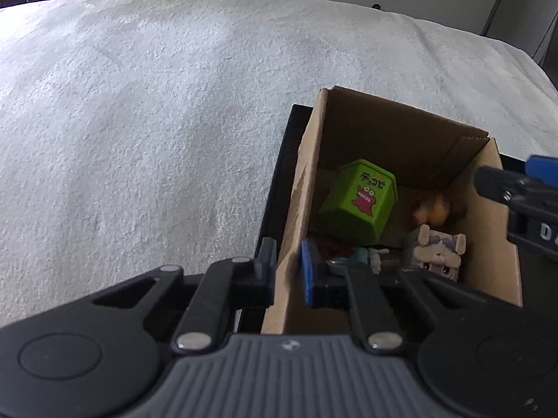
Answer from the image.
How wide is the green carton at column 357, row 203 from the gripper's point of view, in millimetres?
About 52 mm
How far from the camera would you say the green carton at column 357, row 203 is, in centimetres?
About 22.9 cm
